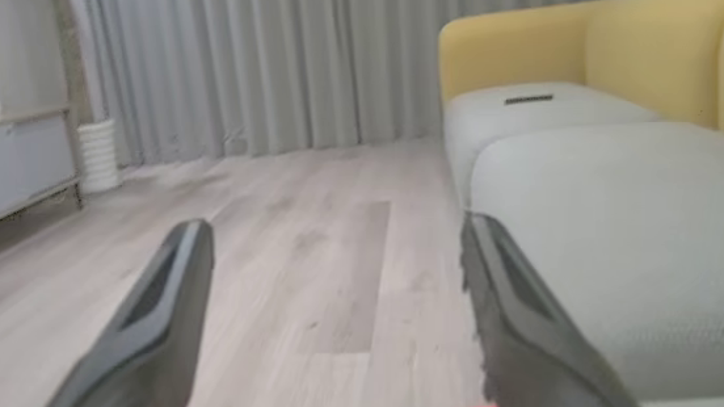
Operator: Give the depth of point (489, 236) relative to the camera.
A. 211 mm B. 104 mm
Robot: B.
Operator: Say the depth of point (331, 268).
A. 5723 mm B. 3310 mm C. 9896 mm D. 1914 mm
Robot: D.
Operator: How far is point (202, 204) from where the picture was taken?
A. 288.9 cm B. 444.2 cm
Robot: A.
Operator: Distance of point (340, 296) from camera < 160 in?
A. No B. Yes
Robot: B.
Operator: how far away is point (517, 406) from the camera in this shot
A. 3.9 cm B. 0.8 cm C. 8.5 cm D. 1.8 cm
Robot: C.
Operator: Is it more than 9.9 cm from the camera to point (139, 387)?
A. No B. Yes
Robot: A.
